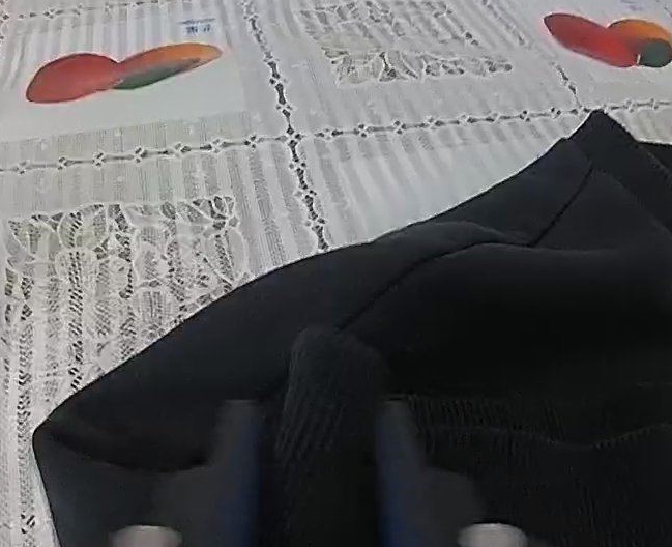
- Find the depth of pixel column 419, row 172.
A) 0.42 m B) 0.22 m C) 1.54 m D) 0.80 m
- B
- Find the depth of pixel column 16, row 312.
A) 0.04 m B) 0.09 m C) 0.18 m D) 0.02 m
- C
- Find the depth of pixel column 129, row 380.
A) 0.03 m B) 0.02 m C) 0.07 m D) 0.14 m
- D
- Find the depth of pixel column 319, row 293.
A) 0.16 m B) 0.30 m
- A
